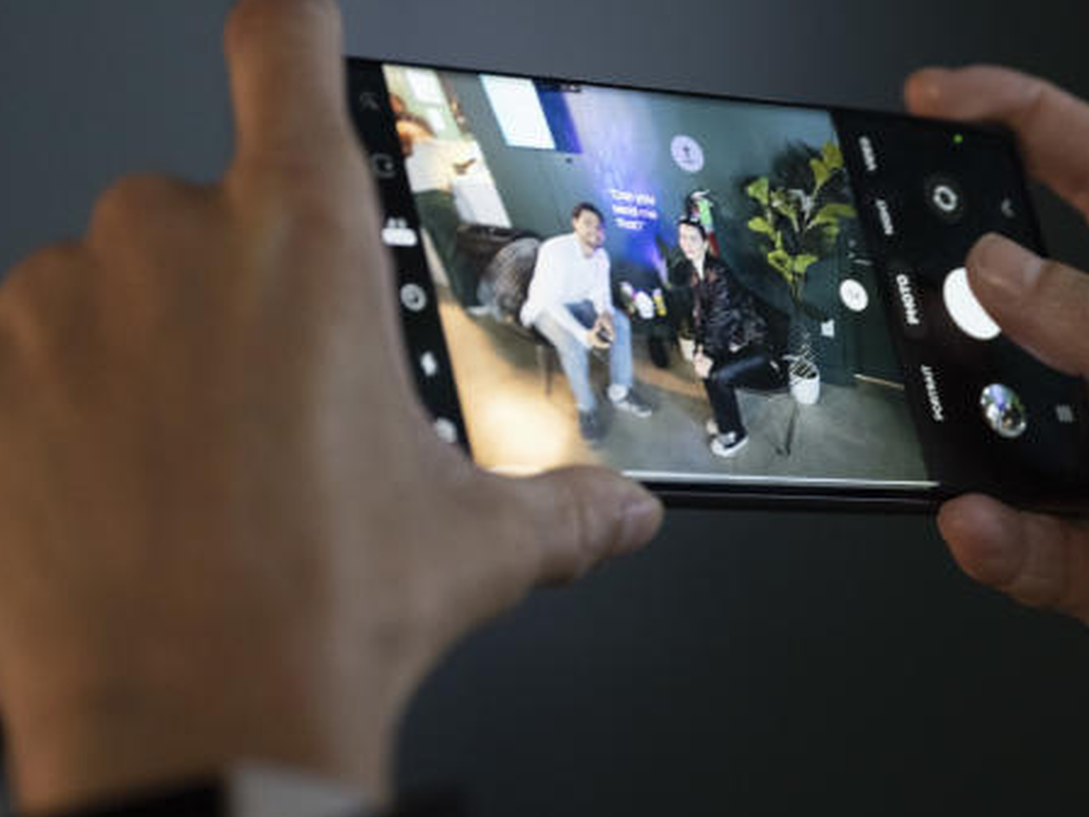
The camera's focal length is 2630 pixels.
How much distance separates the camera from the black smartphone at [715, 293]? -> The depth is 53.1 centimeters.
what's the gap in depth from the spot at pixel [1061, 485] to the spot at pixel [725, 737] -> About 16.5 centimeters further away.
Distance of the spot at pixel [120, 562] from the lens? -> Roughly 33.0 centimeters from the viewpoint.
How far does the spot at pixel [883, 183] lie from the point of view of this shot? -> About 56.7 centimeters from the camera.
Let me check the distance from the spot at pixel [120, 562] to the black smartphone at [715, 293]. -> Close to 21.5 centimeters.
